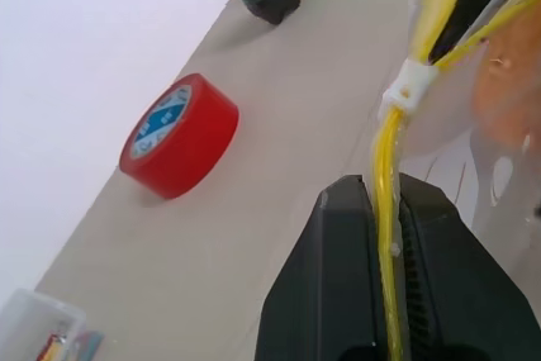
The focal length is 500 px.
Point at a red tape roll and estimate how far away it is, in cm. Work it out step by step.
Pixel: (184, 133)
Edges: (143, 183), (219, 91)
Size in pixels = √((219 - 143)² + (183 - 91)²) = 119 px
True size ≈ 9.8 cm
Distance = focal length × true size / size in pixels = 500 × 9.8 / 119 = 41.2 cm
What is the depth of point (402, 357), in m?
0.064
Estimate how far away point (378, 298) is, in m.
0.062
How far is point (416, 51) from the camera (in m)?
0.085
